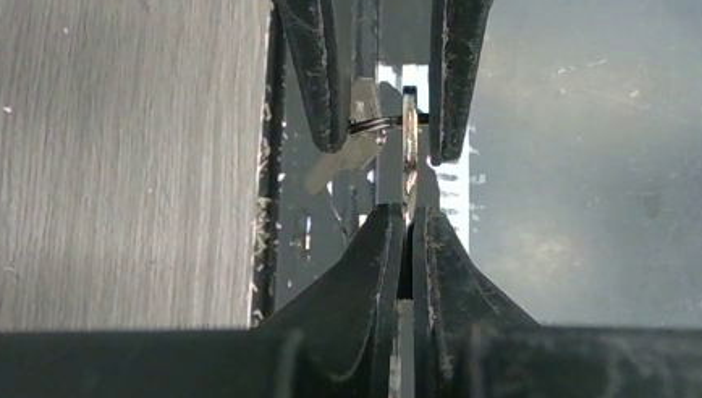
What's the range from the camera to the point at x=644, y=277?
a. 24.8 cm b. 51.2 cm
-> b. 51.2 cm
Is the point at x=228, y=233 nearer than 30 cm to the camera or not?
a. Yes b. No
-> b. No
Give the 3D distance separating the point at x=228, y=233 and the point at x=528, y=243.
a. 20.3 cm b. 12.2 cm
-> a. 20.3 cm
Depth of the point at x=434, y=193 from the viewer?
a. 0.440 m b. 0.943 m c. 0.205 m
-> a. 0.440 m
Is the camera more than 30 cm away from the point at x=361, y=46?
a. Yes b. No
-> a. Yes
